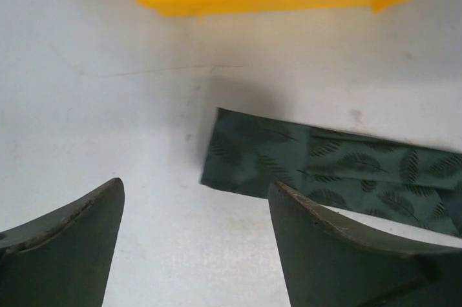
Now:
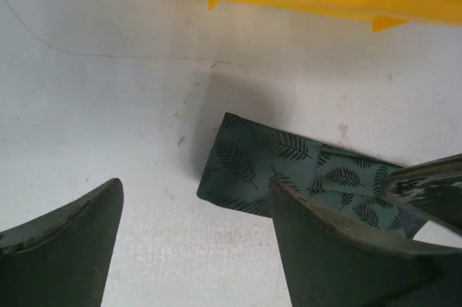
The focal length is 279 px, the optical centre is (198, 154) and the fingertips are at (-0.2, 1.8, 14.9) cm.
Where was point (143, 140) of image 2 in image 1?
[155, 139]
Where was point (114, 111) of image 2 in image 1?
[130, 117]
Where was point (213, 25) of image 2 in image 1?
[208, 36]
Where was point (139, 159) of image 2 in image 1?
[154, 155]
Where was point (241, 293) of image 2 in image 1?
[260, 280]
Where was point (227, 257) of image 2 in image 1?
[242, 244]
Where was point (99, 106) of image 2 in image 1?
[119, 114]
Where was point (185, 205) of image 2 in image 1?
[196, 194]
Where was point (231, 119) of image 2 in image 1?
[220, 113]
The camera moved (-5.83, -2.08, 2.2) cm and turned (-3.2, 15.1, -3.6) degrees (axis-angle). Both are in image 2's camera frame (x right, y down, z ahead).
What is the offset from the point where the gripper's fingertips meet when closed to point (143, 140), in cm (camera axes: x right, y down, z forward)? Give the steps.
Same point in image 1: (155, 139)
Lens distortion: small
Corrected for the turn = (155, 139) rotated by (3.2, -15.1, 3.6) degrees = (76, 116)
Disparity in x = 76 - 143 = -67 px
Pixels from centre = 76 - 198 = -122 px
Depth = (focal length · move right - pixels from centre · move ahead) / disparity = (279 · (-5.83) - (-122) · 2.2) / (-67) = (-1626.57 - (-268.4)) / (-67) = -1358.17 / (-67) = 20.3 cm
Right of the camera = (x - centre x) · depth / focal length = (143 - 198) · 20.3 / 279 = -4.0 cm
Down from the camera = (y - centre y) · depth / focal length = (140 - 154) · 20.3 / 279 = -1.0 cm
From the fingertips = (right, down, depth) - fingertips = (-4.0, -1.0, 20.3) - (-0.2, 1.8, 14.9) = (-3.8, -2.8, 5.4) cm
Between the fingers? no
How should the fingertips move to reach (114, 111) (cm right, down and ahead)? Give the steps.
Same point in image 1: (130, 117)
Lens distortion: small
Corrected for the turn = (130, 117) rotated by (3.2, -15.1, 3.6) degrees = (47, 89)
Disparity in x = 47 - 114 = -67 px
Pixels from centre = 47 - 198 = -151 px
Depth = (focal length · move right - pixels from centre · move ahead) / disparity = (279 · (-5.83) - (-151) · 2.2) / (-67) = (-1626.57 - (-332.2)) / (-67) = -1294.37 / (-67) = 19.3 cm
Right of the camera = (x - centre x) · depth / focal length = (114 - 198) · 19.3 / 279 = -5.8 cm
Down from the camera = (y - centre y) · depth / focal length = (111 - 154) · 19.3 / 279 = -3.0 cm
From the fingertips = (right, down, depth) - fingertips = (-5.8, -3.0, 19.3) - (-0.2, 1.8, 14.9) = (-5.6, -4.8, 4.4) cm
Between the fingers? no
